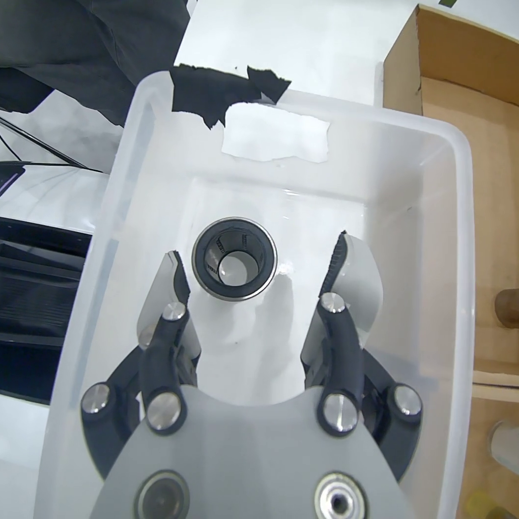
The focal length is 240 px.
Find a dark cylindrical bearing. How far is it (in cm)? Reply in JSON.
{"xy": [228, 269], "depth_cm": 20.9}
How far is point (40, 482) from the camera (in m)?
0.086
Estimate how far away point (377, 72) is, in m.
0.260
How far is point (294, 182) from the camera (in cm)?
21.6
